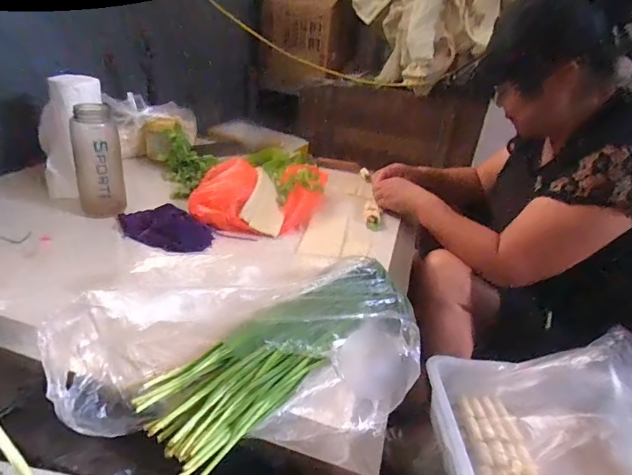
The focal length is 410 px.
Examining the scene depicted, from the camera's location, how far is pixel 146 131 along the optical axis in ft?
2.983

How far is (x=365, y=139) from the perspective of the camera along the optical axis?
162.8 cm

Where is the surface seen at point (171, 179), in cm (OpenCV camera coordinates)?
(-30.9, -12.5, 87.7)

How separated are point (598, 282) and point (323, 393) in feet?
1.552

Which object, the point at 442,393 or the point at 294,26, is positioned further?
the point at 294,26

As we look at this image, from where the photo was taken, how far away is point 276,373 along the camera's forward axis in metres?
0.443

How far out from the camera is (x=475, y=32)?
4.461ft

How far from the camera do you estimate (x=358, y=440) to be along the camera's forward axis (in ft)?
1.370

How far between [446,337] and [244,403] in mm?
494

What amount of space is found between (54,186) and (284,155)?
0.506 metres

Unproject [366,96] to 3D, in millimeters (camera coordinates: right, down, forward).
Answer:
(191, -529, 1522)

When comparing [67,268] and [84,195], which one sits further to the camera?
[84,195]

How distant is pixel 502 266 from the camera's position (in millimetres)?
745

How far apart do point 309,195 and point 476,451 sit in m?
0.510

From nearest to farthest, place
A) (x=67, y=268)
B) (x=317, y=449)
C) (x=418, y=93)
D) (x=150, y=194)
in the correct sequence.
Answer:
(x=317, y=449)
(x=67, y=268)
(x=150, y=194)
(x=418, y=93)

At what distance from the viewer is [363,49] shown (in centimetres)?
152.5

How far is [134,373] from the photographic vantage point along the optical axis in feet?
1.438

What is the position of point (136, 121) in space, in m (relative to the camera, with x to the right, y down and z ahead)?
(-0.396, -0.255, 0.902)

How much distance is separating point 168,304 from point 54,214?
0.397 m

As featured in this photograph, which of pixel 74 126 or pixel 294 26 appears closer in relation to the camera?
pixel 74 126

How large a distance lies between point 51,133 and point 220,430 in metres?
0.683

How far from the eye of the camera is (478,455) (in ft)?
2.003

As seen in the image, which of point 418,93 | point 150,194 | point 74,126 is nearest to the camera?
point 74,126
